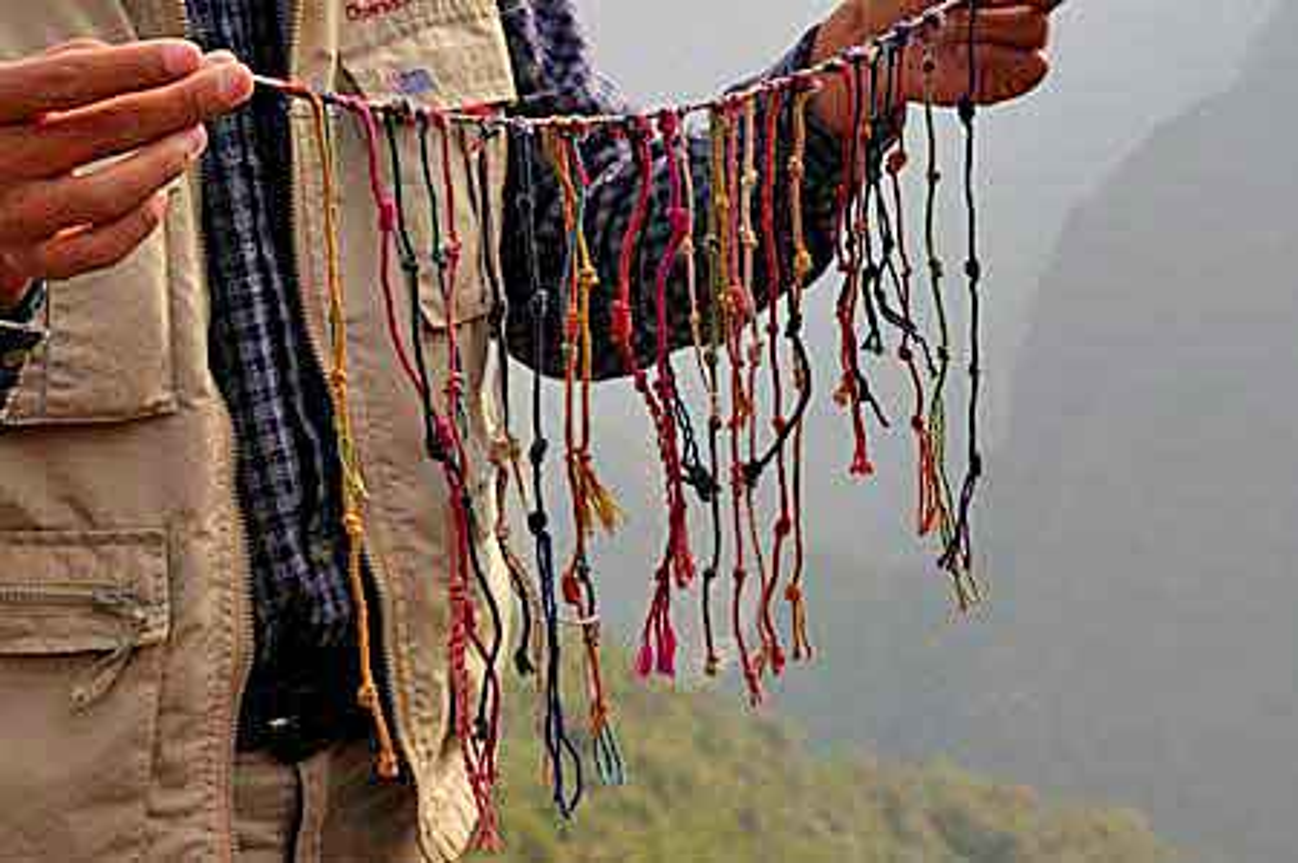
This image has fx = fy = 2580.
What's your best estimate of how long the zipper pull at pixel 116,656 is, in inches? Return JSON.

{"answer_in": 1.8}

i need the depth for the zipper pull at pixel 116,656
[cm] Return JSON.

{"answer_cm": 99.7}

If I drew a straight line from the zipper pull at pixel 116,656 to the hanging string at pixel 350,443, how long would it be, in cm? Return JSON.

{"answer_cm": 12.5}

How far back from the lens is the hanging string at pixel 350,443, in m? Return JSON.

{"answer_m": 1.035}

